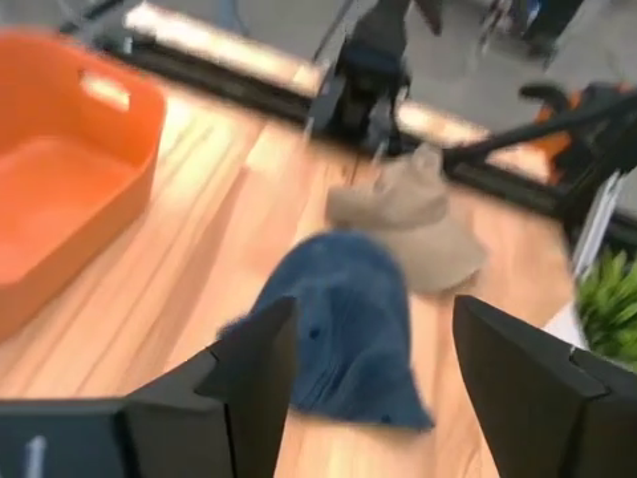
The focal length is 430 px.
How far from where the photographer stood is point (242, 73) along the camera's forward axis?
670 millimetres

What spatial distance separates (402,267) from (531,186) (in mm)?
317

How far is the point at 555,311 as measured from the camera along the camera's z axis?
532mm

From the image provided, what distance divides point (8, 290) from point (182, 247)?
0.540 ft

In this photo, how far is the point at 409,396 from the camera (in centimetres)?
38.2

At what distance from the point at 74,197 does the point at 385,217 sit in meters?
0.340

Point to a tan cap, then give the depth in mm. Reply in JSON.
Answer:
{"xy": [409, 218], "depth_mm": 505}

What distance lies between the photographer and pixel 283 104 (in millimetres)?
654

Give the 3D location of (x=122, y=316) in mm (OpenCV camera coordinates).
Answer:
(-176, 70, 394)

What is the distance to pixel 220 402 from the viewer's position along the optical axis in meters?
0.059

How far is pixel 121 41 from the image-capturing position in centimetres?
64.2

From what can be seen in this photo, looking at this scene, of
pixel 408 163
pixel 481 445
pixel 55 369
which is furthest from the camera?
pixel 408 163

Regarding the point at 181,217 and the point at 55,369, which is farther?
the point at 181,217

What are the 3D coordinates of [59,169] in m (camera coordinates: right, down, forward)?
(-0.283, -0.076, 0.482)

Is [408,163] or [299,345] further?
[408,163]

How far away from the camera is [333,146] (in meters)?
0.639

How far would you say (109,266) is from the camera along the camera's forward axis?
42.4 centimetres

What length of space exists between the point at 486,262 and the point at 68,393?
477 mm
